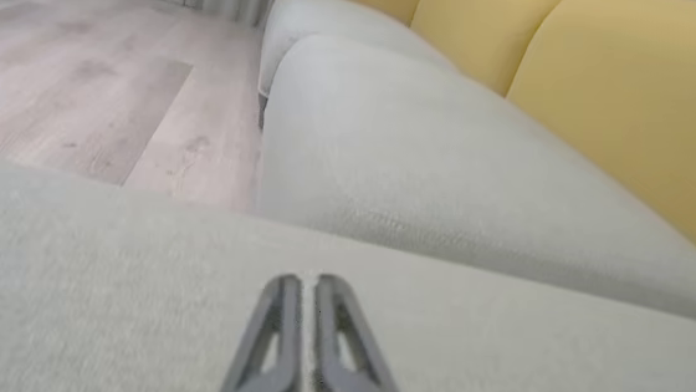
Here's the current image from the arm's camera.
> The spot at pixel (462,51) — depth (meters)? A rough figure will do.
Approx. 2.0 m.
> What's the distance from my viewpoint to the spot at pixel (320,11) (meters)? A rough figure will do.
Approx. 2.1 m.
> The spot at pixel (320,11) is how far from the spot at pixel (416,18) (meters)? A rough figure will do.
Approx. 0.8 m.
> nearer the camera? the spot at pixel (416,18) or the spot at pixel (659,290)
The spot at pixel (659,290).
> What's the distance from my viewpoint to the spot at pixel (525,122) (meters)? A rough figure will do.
Approx. 1.2 m.
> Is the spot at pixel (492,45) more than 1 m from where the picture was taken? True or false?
True.
